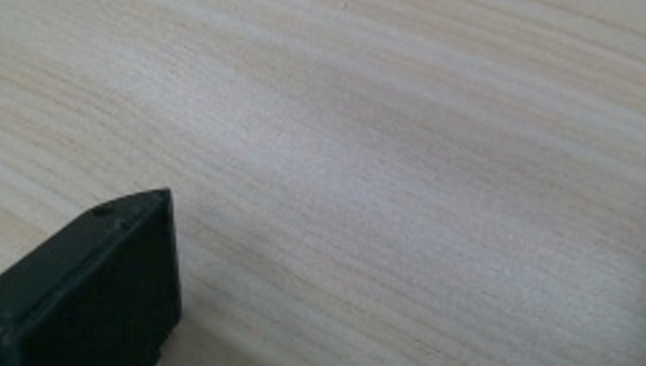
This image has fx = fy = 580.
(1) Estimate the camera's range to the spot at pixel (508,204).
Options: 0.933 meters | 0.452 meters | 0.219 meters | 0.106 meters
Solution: 0.106 meters
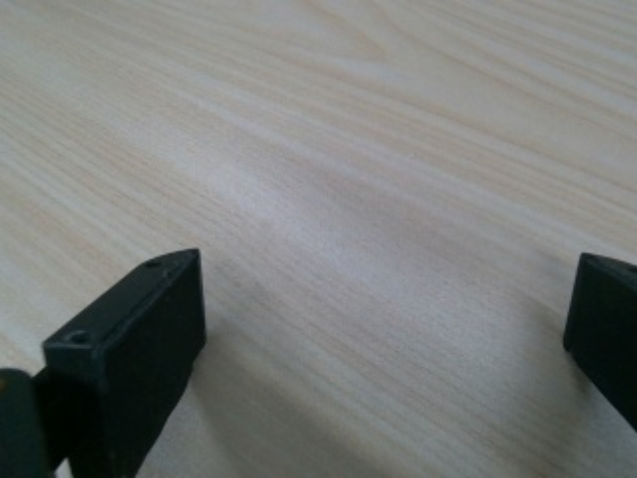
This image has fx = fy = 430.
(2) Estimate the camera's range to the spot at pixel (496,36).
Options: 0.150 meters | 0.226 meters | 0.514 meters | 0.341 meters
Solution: 0.150 meters
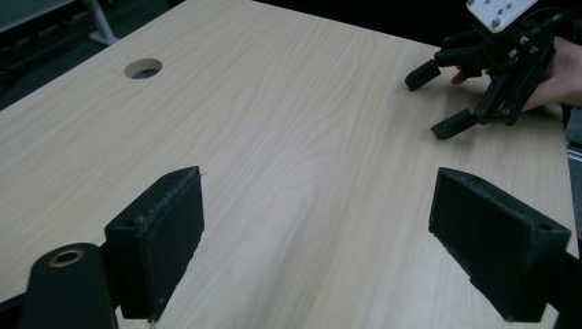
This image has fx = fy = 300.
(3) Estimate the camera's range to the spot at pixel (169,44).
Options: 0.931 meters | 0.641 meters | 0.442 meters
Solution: 0.442 meters
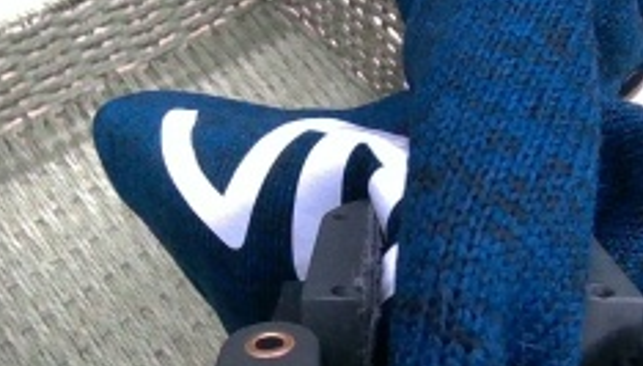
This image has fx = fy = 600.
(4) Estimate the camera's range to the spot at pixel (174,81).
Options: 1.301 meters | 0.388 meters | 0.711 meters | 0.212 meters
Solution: 0.388 meters
